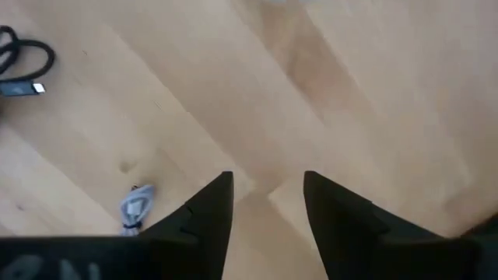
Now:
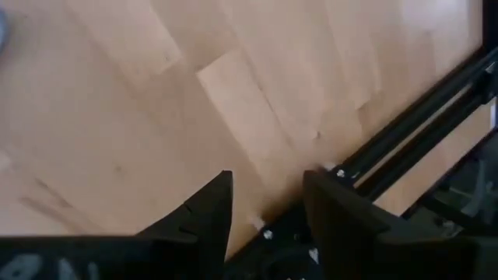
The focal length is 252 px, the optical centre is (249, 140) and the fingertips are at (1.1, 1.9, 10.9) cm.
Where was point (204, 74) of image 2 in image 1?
[273, 194]
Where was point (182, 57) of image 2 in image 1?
[256, 186]
